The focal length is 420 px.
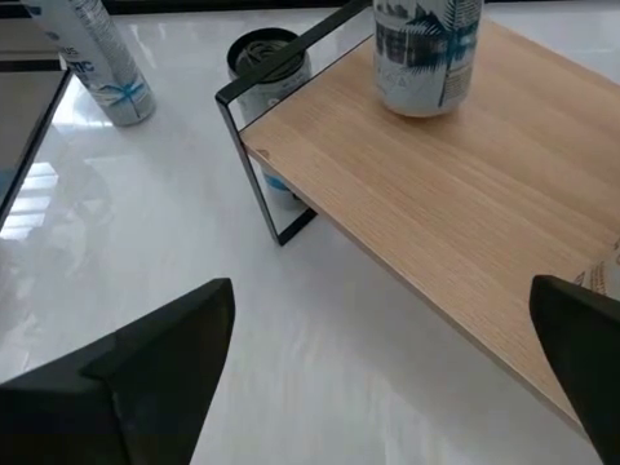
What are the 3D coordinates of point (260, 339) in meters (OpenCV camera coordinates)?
(-0.041, 0.089, 0.353)

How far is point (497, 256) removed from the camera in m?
0.209

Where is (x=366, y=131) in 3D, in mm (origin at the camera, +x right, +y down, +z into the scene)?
(35, -63, 257)

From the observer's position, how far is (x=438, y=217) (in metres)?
0.223

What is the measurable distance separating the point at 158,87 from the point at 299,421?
408 mm

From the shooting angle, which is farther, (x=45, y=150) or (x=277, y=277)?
(x=45, y=150)

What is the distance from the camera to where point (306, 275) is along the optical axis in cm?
37.6

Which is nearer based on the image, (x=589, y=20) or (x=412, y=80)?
(x=412, y=80)

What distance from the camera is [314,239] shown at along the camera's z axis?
0.392m

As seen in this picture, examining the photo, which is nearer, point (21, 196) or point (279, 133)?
point (279, 133)

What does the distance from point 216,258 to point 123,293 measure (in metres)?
0.086

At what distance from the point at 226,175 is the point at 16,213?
21.5cm

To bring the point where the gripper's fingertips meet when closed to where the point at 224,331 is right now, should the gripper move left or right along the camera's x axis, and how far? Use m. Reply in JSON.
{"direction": "left", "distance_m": 0.039}

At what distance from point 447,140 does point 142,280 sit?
0.957 feet

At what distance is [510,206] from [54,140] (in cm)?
48.3

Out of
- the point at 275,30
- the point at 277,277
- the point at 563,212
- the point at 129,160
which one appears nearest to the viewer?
the point at 563,212

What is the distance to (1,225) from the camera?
1.438 feet

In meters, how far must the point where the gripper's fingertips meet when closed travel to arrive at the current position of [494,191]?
0.151

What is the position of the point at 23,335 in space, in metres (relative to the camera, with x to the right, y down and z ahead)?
(-0.246, 0.089, 0.380)

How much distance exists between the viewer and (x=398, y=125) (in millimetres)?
256

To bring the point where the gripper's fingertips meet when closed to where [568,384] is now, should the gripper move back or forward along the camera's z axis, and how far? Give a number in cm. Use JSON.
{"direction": "back", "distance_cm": 2.0}

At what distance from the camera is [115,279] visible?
395mm

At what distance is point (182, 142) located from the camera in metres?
0.465

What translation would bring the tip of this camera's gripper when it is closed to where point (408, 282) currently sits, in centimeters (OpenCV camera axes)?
(3.1, 0.7, 10.2)

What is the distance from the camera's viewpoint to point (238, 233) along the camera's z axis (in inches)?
15.88

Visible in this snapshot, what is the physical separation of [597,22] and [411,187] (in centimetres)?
45.7

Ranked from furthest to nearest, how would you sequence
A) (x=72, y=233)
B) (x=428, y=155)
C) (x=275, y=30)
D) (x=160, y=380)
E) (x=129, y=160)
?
(x=129, y=160)
(x=72, y=233)
(x=275, y=30)
(x=428, y=155)
(x=160, y=380)
